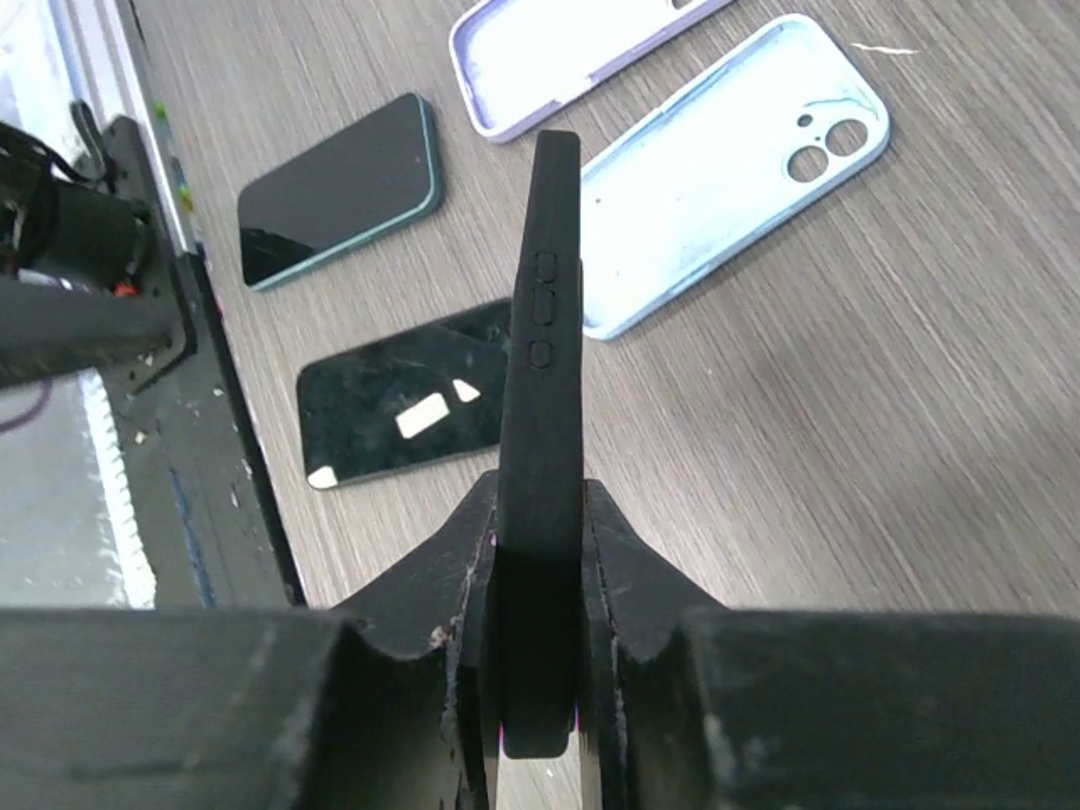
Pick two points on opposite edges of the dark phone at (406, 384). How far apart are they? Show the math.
True span ~ 6.8 cm
Opposite edges: (393, 336), (427, 461)
Span in pixels = sqrt((427 - 393)**2 + (461 - 336)**2) = 130 px
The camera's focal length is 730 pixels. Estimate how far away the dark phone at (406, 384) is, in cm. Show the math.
Depth = focal length * true span / span in pixels = 730 * 6.8 / 130 = 38.2 cm
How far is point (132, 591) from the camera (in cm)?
45.9
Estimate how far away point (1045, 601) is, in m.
0.248
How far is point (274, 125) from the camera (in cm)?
45.0
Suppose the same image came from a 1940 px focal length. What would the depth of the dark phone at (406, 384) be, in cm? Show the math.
Depth = focal length * true span / span in pixels = 1940 * 6.8 / 130 = 101.5 cm
